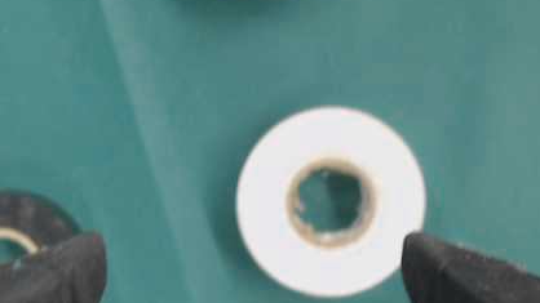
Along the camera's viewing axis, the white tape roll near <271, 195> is 338 millimetres out.
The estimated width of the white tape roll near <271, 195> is 78 millimetres.
